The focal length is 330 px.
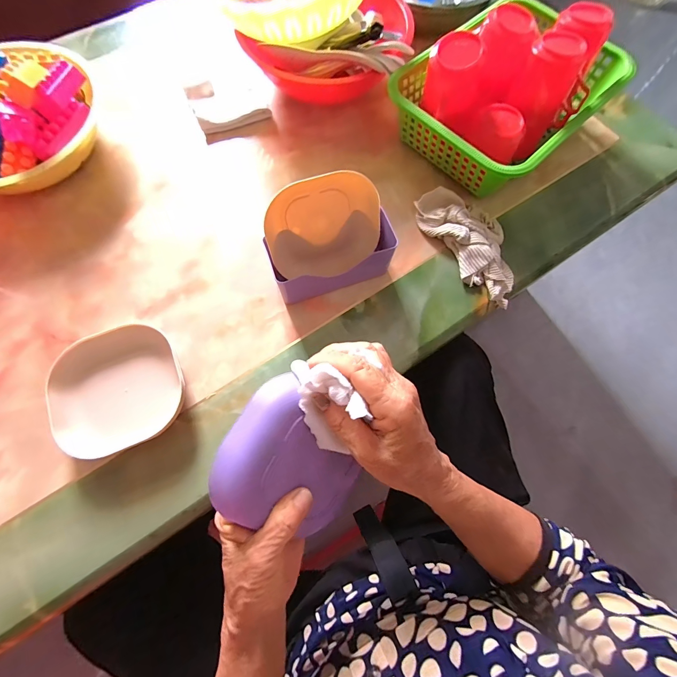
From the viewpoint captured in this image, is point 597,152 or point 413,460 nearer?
point 413,460

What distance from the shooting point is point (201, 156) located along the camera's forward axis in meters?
0.485

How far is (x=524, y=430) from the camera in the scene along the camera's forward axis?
0.958 m

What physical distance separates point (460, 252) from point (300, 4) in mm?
342

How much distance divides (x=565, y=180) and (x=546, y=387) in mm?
610

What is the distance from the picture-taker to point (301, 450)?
251 millimetres

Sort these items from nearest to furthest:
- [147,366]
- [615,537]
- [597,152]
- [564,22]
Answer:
[147,366], [564,22], [597,152], [615,537]

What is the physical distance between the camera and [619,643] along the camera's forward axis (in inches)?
8.39

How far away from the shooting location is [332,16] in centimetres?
40.0

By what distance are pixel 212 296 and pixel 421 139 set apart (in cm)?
35.4

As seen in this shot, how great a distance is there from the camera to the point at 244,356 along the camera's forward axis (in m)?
0.393

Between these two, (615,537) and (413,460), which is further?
(615,537)

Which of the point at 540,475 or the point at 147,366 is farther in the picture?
the point at 540,475

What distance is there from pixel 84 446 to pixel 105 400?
0.160 feet

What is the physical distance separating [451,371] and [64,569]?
1.501 feet

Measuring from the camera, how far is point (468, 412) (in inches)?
16.15

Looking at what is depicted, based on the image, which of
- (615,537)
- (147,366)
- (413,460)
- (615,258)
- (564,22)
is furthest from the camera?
(615,258)

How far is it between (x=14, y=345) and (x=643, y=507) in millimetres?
1411

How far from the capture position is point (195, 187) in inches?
18.38

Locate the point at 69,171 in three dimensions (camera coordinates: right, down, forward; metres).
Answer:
(-0.349, -0.216, 0.430)

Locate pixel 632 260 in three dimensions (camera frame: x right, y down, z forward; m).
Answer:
(0.924, -0.244, 1.043)

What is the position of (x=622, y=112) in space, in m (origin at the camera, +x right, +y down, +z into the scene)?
(0.445, -0.354, 0.520)

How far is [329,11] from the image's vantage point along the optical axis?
0.394 metres
